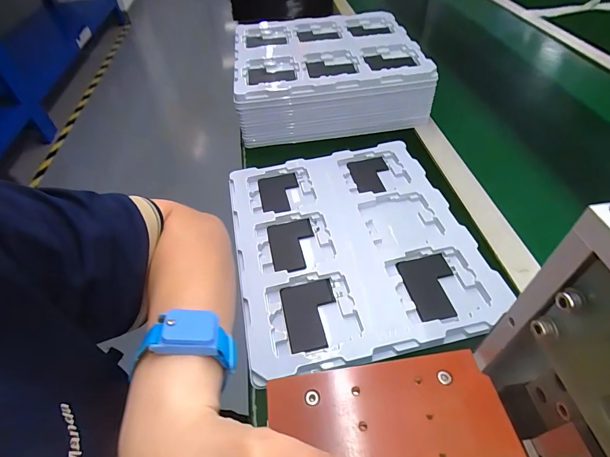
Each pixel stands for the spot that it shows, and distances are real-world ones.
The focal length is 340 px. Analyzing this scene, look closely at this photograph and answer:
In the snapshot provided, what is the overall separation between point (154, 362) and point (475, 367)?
0.646 feet

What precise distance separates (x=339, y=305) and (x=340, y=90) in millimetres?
335

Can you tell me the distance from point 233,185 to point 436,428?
0.409 meters

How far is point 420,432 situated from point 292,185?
1.226 feet

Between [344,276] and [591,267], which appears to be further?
[344,276]

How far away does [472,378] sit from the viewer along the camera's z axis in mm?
216

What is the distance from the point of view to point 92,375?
230mm

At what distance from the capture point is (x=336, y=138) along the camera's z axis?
595 millimetres

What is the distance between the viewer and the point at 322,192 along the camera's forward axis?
0.489m

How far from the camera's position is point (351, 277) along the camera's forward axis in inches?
15.33

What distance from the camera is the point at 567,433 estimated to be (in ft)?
0.608

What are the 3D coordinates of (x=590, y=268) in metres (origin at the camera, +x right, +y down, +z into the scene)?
(0.111, 0.016, 0.134)

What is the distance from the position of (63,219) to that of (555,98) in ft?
5.175

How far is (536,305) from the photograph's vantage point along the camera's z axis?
163 millimetres

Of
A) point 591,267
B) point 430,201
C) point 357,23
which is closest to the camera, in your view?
point 591,267

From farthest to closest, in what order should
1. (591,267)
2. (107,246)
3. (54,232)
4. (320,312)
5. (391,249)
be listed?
(391,249)
(320,312)
(107,246)
(54,232)
(591,267)

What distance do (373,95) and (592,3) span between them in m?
0.851

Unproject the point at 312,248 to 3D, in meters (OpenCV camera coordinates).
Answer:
(0.010, 0.025, 0.430)

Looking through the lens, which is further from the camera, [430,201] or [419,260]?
[430,201]

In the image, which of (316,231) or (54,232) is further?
(316,231)

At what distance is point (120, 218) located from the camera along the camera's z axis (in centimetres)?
26.2

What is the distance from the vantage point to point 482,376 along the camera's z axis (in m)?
0.217

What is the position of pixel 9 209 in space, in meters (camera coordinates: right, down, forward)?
(-0.176, -0.011, 0.205)
